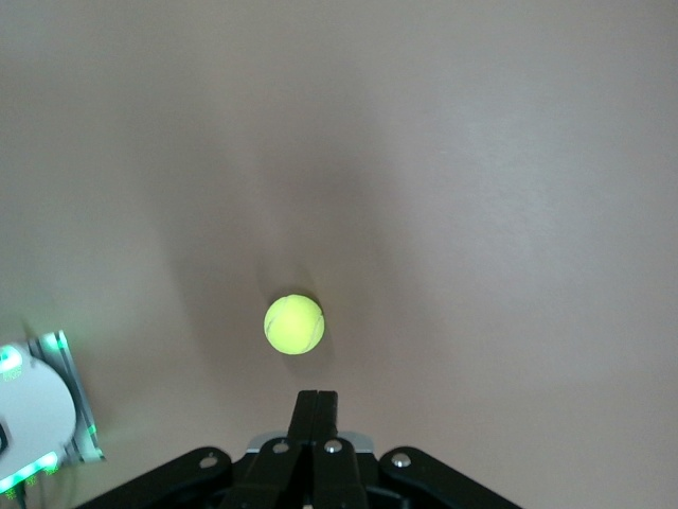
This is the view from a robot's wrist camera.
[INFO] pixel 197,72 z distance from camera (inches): 17
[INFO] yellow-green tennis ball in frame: yes
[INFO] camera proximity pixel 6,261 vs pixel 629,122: pixel 629,122
